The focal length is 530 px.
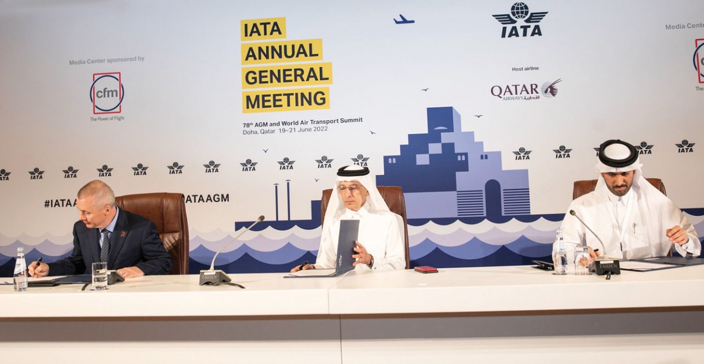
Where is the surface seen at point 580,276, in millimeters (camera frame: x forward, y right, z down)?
(1872, 803, 334)

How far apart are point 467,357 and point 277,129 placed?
116 inches

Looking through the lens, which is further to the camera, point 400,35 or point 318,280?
point 400,35

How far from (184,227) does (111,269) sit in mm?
472

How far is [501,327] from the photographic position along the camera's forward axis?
1730 millimetres

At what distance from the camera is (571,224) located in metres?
3.10

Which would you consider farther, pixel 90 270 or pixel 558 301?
pixel 90 270

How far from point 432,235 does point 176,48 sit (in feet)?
8.59

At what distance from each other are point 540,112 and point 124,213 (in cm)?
310

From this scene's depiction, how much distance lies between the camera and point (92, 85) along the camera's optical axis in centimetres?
451

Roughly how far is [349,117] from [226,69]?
1098 millimetres

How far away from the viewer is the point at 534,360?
1.72 metres

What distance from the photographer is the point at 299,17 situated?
4395 millimetres

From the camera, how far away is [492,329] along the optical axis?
1.73 m

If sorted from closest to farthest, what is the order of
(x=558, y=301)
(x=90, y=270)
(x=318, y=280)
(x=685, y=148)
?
(x=558, y=301) → (x=318, y=280) → (x=90, y=270) → (x=685, y=148)

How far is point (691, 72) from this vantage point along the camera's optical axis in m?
4.12

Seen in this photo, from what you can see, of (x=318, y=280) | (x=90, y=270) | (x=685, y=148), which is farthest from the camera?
(x=685, y=148)

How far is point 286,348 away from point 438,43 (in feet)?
10.3

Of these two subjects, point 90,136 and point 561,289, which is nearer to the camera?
point 561,289

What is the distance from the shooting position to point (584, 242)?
315cm

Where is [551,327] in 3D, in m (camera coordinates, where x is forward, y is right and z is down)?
(1.72, 0.65, 0.47)

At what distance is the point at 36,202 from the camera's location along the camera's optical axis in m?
4.49

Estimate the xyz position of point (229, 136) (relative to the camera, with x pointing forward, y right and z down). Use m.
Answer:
(4.36, -1.00, -0.37)
